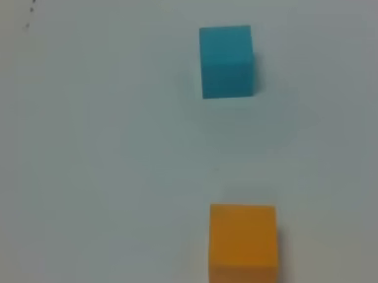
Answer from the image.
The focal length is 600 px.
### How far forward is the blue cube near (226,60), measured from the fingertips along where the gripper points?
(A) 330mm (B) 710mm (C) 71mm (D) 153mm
A

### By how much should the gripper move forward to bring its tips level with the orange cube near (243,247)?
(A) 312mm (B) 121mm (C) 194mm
C

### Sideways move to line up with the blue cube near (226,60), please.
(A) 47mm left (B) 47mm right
B

